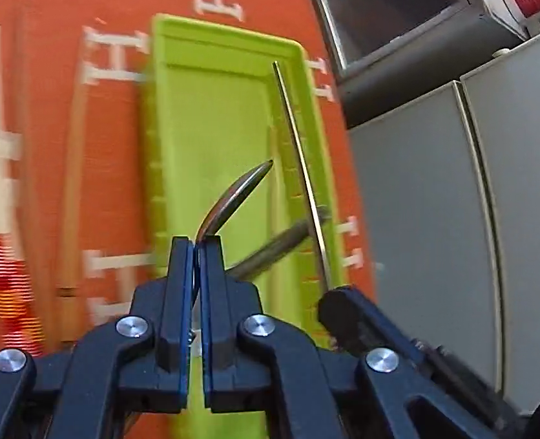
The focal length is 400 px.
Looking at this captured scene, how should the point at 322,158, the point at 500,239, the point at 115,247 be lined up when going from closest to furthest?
the point at 115,247, the point at 322,158, the point at 500,239

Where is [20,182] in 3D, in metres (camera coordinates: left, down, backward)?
(0.140, -0.016, -0.194)

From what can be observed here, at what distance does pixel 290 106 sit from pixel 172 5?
0.399 ft

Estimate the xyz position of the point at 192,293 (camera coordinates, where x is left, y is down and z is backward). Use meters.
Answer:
(0.020, 0.020, -0.102)

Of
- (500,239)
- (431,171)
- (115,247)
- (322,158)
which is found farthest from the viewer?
(431,171)

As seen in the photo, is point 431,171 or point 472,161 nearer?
point 472,161

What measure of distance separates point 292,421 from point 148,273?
7.46 inches

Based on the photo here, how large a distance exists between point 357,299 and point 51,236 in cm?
16.5

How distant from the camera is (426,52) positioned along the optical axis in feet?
1.981

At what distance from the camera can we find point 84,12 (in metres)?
0.225

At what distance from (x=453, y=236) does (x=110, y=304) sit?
55.6cm

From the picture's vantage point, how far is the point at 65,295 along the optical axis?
0.203 m

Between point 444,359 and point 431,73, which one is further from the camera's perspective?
point 431,73

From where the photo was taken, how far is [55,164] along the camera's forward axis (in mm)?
207

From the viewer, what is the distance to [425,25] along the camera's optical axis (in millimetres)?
574

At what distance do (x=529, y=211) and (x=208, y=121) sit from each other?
0.499m

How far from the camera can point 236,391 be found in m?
0.075

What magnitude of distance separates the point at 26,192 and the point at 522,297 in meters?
0.642

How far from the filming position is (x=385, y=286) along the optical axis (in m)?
0.729

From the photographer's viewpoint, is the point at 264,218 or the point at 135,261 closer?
the point at 135,261

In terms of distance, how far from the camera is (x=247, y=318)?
91 millimetres

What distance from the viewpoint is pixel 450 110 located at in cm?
58.9

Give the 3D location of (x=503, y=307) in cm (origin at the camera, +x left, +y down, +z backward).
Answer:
(-37.7, 15.7, -55.1)
